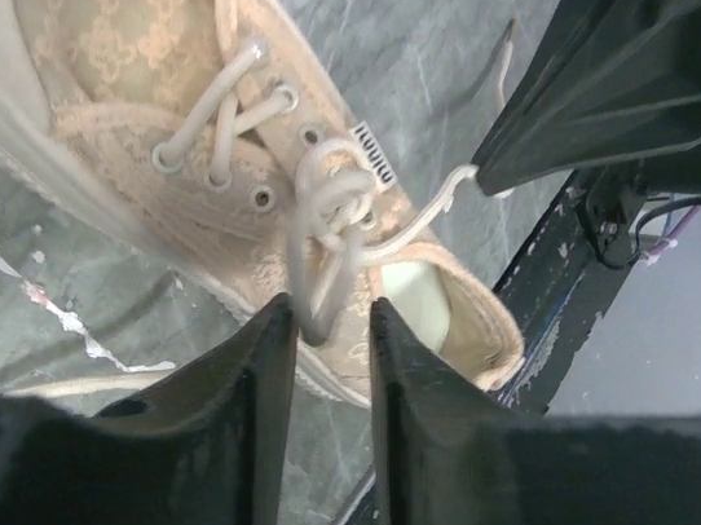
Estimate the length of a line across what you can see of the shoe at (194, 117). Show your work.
Physical size: about 8.8 cm
Edges: (108, 233), (279, 5)
Size in pixels = sqrt((279 - 108)^2 + (233 - 5)^2) = 285 px
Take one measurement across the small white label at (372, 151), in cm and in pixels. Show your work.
Physical size: about 2.5 cm
Edges: (358, 123), (390, 188)
Size in pixels = sqrt((390 - 358)^2 + (188 - 123)^2) = 72 px
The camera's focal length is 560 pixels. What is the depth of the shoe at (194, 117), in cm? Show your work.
Distance from the camera = focal length * physical size / size in pixels = 560 * 8.8 / 285 = 17.3 cm
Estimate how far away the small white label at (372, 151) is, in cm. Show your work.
Distance from the camera = focal length * physical size / size in pixels = 560 * 2.5 / 72 = 19.4 cm
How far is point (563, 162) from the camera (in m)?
0.206
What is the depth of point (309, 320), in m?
0.160
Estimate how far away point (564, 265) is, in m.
0.402
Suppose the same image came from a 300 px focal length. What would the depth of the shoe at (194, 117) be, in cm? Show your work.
Distance from the camera = focal length * physical size / size in pixels = 300 * 8.8 / 285 = 9.3 cm
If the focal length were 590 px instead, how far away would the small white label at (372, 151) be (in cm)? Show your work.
Distance from the camera = focal length * physical size / size in pixels = 590 * 2.5 / 72 = 20.5 cm
